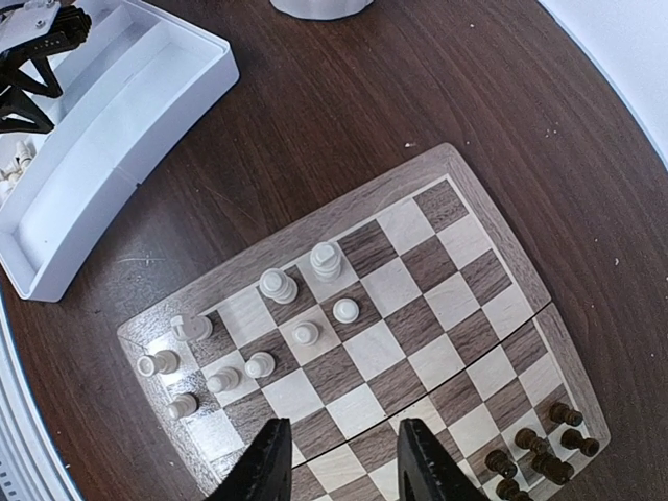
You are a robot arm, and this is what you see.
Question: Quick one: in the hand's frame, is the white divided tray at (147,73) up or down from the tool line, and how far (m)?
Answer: up: 0.130 meters

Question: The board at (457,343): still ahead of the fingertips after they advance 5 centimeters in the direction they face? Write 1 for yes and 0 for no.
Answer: 1

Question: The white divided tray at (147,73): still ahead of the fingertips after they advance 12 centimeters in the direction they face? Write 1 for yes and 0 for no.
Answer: 1

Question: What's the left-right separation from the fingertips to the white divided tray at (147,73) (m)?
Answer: left: 0.192 meters

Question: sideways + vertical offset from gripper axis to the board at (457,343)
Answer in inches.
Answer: right: 3.0 inches; down: 2.3 inches

